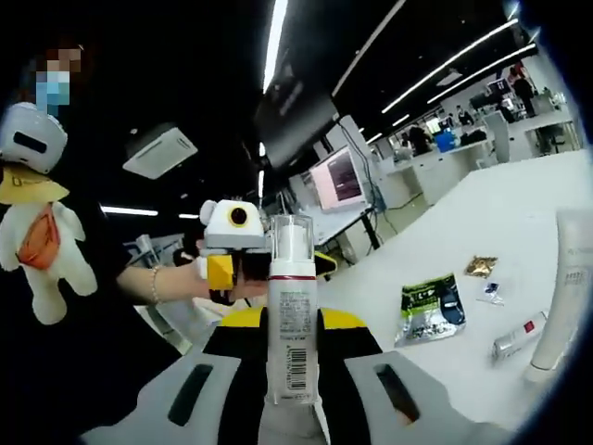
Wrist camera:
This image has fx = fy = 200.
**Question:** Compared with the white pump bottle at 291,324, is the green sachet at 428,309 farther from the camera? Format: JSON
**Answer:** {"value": true}

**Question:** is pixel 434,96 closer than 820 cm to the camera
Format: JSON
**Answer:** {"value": true}

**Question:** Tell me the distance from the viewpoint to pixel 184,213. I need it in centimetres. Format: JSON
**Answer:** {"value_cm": 486}

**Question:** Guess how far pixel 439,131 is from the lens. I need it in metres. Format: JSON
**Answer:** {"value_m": 3.60}

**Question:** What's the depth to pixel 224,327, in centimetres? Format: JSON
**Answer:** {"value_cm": 8}

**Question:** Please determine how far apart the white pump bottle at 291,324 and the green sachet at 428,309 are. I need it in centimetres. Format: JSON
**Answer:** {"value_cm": 29}

